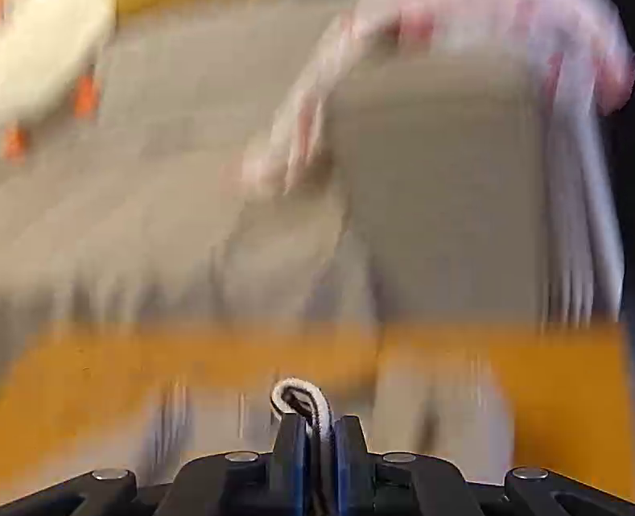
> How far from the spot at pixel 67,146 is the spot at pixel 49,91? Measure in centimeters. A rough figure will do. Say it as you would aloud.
seventeen centimetres
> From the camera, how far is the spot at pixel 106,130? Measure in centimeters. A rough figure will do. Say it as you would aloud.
one hundred forty-six centimetres
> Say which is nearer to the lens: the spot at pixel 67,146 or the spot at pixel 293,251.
the spot at pixel 293,251
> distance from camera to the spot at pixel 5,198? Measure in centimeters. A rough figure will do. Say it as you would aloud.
one hundred thirty-two centimetres
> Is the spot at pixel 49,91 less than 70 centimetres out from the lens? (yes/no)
no
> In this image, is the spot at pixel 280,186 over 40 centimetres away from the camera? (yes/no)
yes
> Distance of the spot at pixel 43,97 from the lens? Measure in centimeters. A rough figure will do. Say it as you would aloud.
one hundred forty-two centimetres
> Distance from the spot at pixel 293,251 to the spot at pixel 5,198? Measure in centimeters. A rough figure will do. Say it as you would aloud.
ninety-two centimetres
